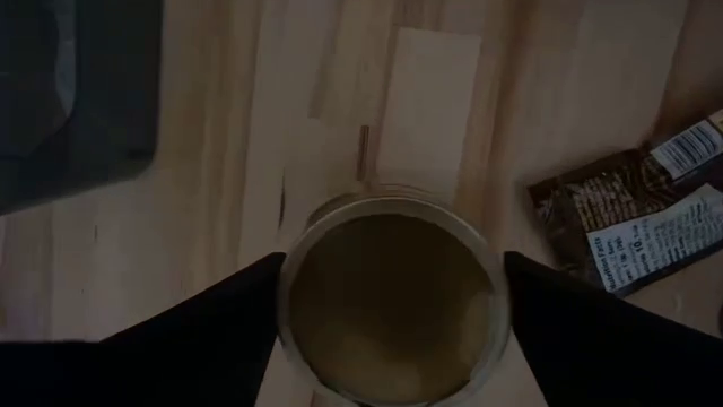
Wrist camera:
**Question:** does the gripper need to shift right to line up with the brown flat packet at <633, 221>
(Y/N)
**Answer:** Y

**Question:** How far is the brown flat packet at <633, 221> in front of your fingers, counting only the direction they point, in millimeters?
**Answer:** about 65 millimeters

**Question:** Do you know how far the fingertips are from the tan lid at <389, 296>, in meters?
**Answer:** about 0.018 meters

